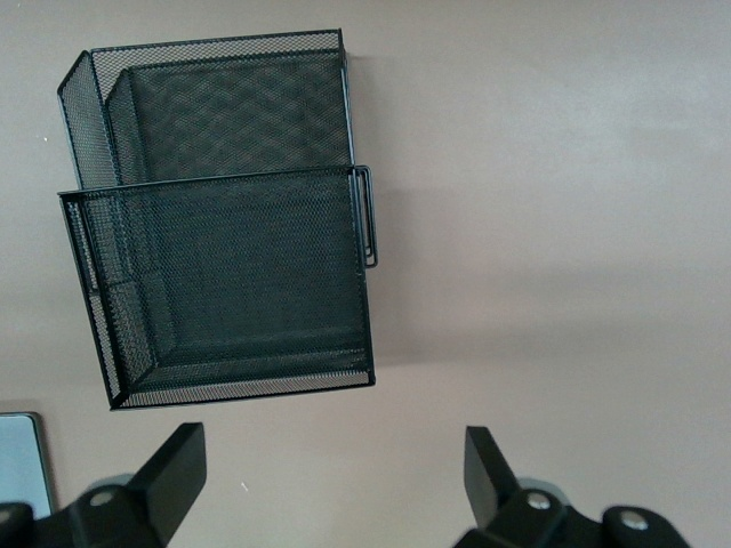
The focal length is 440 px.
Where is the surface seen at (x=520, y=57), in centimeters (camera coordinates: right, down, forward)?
(17.1, -24.6, 49.5)

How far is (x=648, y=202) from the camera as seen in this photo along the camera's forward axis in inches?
20.94

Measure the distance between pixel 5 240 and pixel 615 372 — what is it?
0.774 m

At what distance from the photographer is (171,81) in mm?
487

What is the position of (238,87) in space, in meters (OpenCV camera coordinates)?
(-0.145, -0.211, 0.491)

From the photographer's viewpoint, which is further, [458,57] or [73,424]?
[73,424]

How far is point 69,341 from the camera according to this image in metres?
0.545

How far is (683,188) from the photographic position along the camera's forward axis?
1.737 ft

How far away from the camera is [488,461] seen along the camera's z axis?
0.123 m

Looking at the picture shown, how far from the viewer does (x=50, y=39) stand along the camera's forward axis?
0.477m

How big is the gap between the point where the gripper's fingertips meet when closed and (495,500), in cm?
6.6

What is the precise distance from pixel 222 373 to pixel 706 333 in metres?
0.600

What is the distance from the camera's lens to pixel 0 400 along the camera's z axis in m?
0.557

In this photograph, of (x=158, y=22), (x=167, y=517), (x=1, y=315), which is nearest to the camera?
(x=167, y=517)

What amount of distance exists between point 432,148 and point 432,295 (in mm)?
175

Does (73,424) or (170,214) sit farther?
(73,424)

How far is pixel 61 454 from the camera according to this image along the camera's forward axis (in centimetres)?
57.6

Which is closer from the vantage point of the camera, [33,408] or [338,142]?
[338,142]

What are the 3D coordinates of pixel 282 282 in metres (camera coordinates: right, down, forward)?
(-0.102, 0.008, 0.526)

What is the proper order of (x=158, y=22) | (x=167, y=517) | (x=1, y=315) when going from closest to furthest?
(x=167, y=517)
(x=158, y=22)
(x=1, y=315)

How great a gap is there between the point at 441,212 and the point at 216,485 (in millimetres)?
467

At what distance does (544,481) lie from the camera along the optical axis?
0.604 m

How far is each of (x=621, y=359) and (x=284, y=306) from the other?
0.438 m

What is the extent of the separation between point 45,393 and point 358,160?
0.492 metres

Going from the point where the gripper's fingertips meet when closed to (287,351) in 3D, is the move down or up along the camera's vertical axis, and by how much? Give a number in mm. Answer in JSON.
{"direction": "down", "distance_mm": 28}

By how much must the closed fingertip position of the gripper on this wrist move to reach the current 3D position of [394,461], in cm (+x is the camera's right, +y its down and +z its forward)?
(4.6, 19.0, 42.8)

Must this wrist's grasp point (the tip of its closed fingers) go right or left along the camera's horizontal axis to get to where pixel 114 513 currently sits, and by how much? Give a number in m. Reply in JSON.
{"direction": "left", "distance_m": 0.048}
